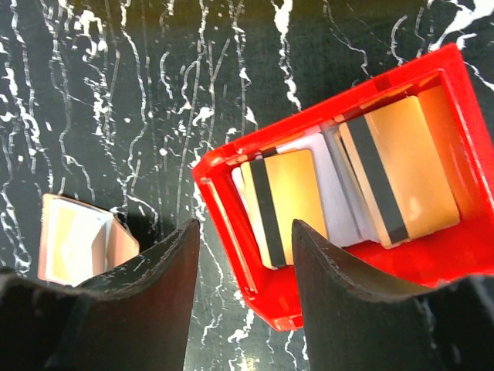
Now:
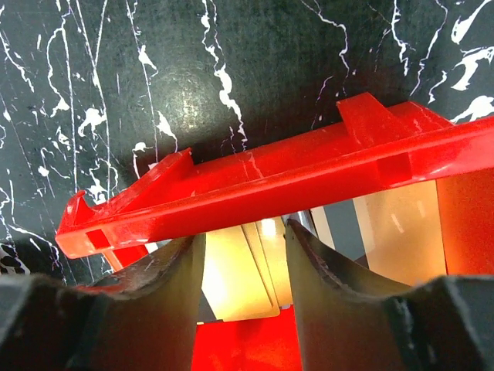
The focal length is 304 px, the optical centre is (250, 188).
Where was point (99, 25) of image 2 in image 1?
[219, 58]
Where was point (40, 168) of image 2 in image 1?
[161, 149]
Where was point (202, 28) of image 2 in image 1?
[279, 56]
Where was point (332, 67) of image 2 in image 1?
[357, 74]
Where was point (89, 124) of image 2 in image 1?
[201, 117]
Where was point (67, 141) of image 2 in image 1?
[184, 129]
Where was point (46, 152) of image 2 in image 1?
[168, 138]
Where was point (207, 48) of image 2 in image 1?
[281, 67]
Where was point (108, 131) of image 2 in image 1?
[213, 121]
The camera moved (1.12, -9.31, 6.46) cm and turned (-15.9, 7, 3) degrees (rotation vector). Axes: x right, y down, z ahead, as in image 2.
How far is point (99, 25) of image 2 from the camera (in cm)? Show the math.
Match in image 1: (219, 58)
Lens distortion: small
Corrected for the turn = (219, 58) rotated by (15.9, -7, -3) degrees = (160, -60)
Disparity in y = -60 - 25 = -85 px
Pixels from centre = -60 - 188 = -248 px
Depth = (focal length · move down - pixels from centre · move ahead) / disparity = (304 · (-9.31) - (-248) · 6.46) / (-85) = (-2830.24 - (-1602.08)) / (-85) = -1228.16 / (-85) = 14.4 cm
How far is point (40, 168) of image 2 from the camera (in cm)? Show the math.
Match in image 1: (161, 149)
Lens distortion: small
Corrected for the turn = (161, 149) rotated by (15.9, -7, -3) degrees = (105, 60)
Disparity in y = 60 - 168 = -108 px
Pixels from centre = 60 - 188 = -128 px
Depth = (focal length · move down - pixels from centre · move ahead) / disparity = (304 · (-9.31) - (-128) · 6.46) / (-108) = (-2830.24 - (-826.88)) / (-108) = -2003.36 / (-108) = 18.5 cm
